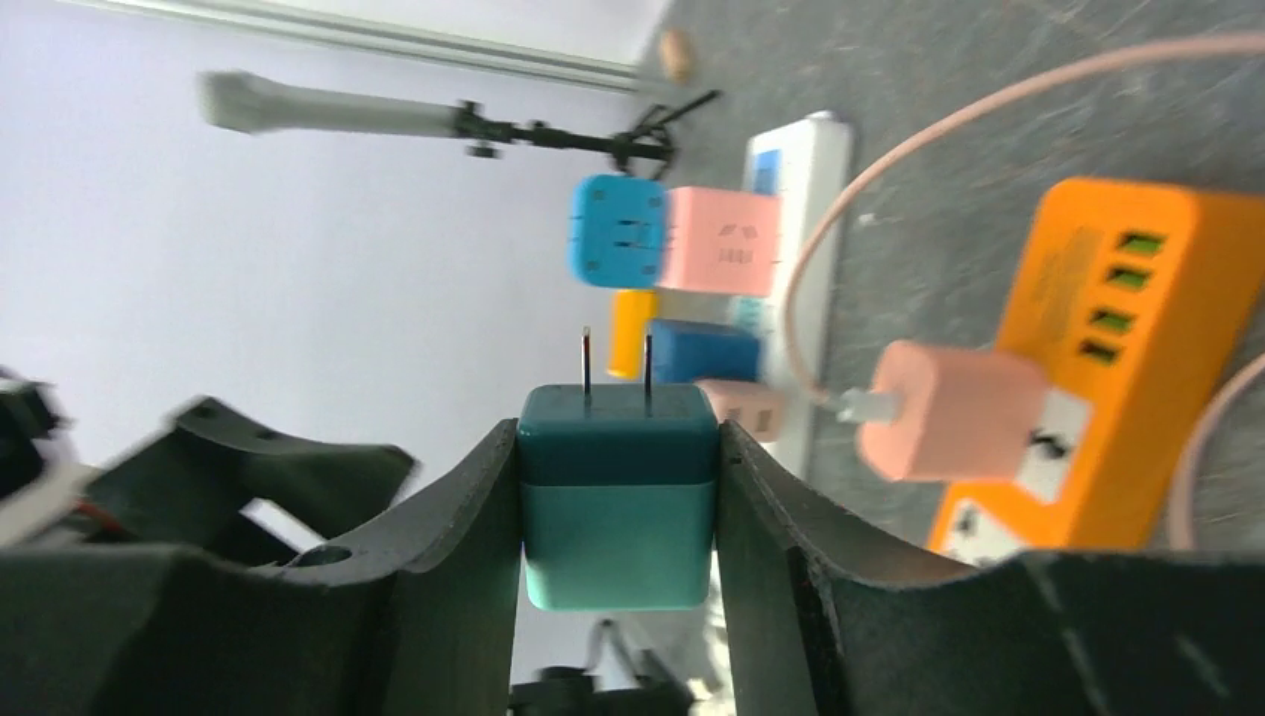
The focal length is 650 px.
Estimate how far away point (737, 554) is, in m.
0.11
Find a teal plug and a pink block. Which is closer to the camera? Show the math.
Teal plug: pixel (616, 440), depth ≈ 12.4 cm
Pink block: pixel (722, 223), depth ≈ 36.8 cm
Compare the depths: 12.4 < 36.8
Closer: teal plug
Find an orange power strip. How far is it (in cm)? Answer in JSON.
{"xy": [1140, 276], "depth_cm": 17.5}
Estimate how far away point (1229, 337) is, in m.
0.17
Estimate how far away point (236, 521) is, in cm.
27.0
